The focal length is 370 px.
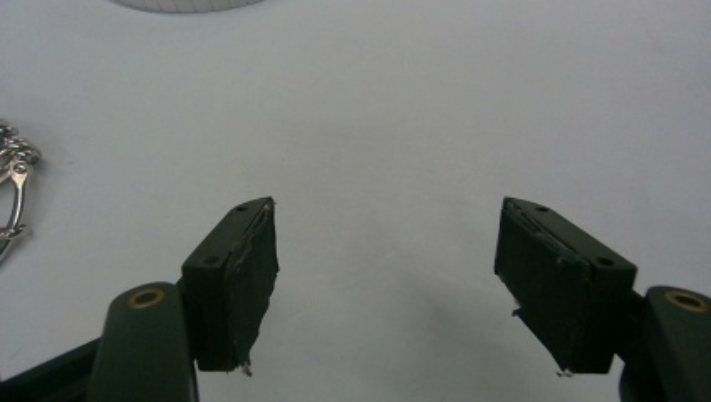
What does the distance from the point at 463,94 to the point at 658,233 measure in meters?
0.10

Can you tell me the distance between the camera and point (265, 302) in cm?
8.7

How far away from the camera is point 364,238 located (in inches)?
5.55

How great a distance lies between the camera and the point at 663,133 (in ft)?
0.56

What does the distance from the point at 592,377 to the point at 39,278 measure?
0.19 metres

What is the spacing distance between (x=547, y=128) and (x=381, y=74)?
0.09 m

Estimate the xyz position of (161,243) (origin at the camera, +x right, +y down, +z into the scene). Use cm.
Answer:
(-7.3, 1.6, 13.8)

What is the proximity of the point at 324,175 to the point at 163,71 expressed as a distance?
107 millimetres

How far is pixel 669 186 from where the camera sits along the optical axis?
0.16m

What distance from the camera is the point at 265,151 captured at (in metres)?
0.16

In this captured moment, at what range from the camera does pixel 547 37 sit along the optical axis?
20.5 cm

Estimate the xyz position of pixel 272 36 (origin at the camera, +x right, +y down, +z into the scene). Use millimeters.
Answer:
(-46, -91, 201)

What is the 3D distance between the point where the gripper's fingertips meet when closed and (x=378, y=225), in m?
0.03

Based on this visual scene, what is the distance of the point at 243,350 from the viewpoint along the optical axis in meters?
0.07

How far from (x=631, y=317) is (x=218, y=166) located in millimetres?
146

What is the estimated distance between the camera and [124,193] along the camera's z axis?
5.87 inches

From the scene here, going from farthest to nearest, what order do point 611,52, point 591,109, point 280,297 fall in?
point 611,52, point 591,109, point 280,297

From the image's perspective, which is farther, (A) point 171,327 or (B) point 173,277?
(B) point 173,277

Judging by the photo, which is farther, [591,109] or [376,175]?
[591,109]

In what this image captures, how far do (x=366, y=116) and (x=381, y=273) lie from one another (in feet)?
0.25

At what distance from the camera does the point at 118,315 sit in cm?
6.1

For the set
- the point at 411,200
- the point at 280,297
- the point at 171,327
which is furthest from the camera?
the point at 411,200

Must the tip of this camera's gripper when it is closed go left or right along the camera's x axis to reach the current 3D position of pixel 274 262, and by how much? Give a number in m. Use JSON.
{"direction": "left", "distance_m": 0.030}

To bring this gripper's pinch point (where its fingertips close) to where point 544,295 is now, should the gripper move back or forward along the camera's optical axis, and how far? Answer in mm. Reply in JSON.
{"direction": "back", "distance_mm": 34}

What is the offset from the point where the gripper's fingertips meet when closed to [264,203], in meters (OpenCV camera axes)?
(-0.032, -0.006, -0.020)

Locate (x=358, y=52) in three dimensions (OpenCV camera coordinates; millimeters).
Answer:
(2, -79, 195)
